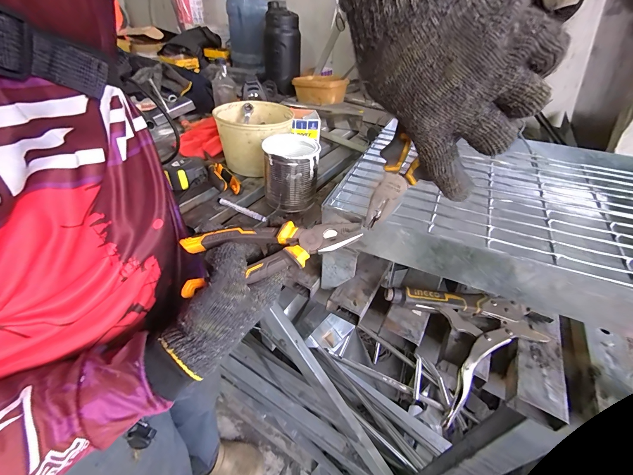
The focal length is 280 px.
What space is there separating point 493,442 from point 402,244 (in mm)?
354

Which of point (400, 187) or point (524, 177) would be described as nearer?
point (400, 187)

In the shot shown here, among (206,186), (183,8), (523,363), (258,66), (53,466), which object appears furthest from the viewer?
(183,8)

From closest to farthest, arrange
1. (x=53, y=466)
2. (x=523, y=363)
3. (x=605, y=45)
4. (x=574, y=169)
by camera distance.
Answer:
(x=53, y=466) < (x=523, y=363) < (x=574, y=169) < (x=605, y=45)

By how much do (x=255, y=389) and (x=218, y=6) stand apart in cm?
192.3

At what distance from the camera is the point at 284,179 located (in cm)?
49.1

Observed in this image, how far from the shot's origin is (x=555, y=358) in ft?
1.088

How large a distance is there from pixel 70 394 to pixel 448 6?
0.377 metres

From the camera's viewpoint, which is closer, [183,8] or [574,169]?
[574,169]

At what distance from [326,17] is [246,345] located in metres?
1.564

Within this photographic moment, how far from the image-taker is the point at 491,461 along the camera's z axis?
1.463 feet

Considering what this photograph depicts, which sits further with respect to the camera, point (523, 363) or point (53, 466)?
point (523, 363)

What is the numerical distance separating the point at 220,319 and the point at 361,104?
3.334 feet

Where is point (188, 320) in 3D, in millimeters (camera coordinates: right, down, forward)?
(-118, 76, 262)

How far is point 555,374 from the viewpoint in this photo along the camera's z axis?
0.316 m

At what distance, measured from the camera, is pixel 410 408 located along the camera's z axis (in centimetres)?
103.4

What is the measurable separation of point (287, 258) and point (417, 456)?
2.630 ft

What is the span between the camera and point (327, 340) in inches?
43.44

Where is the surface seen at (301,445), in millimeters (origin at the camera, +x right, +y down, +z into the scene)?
(-52, 695, 947)

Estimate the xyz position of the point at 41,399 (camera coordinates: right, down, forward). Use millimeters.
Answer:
(-216, 127, 222)

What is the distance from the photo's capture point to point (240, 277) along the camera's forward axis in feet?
0.879

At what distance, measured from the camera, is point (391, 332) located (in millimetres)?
357

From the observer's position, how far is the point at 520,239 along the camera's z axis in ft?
0.901
